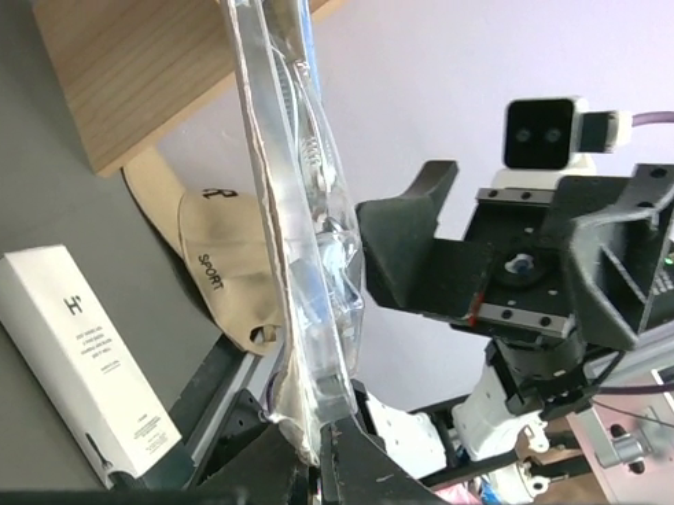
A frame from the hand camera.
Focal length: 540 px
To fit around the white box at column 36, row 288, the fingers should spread 6 cm.
